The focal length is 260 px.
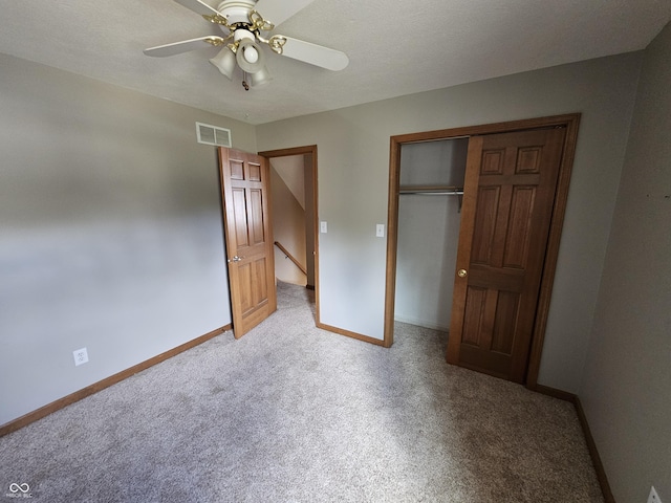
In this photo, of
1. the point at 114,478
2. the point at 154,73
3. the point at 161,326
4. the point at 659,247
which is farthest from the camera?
the point at 161,326

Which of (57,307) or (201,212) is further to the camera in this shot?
(201,212)

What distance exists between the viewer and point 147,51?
3.88ft

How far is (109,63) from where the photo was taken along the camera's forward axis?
1628 mm

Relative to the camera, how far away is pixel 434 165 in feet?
8.77

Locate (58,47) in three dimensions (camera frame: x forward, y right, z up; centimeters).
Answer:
(145, -158, 116)

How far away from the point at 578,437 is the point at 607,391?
41 centimetres

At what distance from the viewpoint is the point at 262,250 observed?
3135 millimetres

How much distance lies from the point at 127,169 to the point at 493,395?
11.1ft

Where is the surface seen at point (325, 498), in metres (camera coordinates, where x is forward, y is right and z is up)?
(1.29, -0.05, -1.25)

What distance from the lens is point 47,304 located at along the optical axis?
5.76ft

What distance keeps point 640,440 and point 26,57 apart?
12.4ft

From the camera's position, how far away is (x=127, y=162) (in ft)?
6.70

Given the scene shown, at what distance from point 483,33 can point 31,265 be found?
3.04m

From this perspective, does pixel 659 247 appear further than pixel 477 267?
No

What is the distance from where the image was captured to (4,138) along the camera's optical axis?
153 centimetres

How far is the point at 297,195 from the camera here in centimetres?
449

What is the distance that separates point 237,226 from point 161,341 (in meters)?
1.29

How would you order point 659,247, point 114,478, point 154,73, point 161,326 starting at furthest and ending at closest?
point 161,326 > point 154,73 > point 114,478 > point 659,247

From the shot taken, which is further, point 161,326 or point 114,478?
point 161,326

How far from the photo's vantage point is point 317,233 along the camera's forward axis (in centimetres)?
277

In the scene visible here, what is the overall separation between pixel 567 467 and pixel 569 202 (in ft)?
5.19

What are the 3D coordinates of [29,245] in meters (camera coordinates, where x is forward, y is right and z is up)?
(1.66, -1.99, 0.04)
